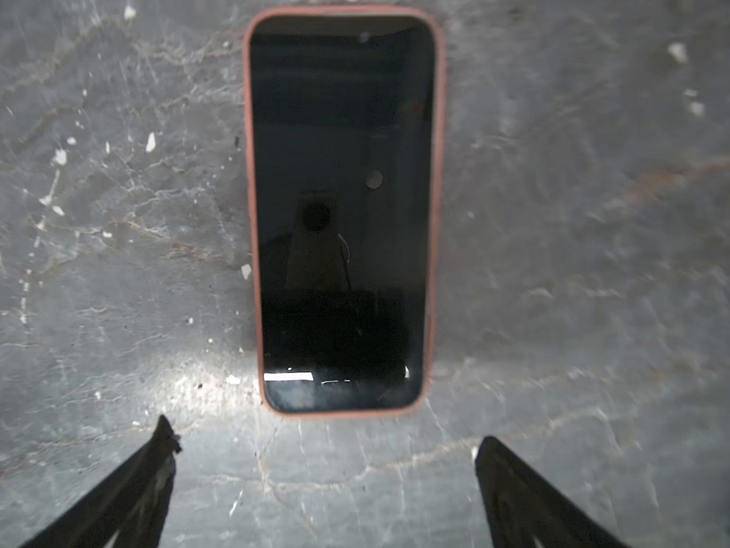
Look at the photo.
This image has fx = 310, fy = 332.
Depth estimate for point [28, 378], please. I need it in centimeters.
about 11.8 centimetres
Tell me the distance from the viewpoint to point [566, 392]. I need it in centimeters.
about 16.3 centimetres
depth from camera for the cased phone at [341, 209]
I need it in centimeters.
about 13.1 centimetres
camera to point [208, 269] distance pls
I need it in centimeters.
about 12.5 centimetres
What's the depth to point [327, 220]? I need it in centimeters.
about 13.1 centimetres
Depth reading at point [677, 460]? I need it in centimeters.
about 17.8 centimetres
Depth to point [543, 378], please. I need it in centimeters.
about 15.9 centimetres
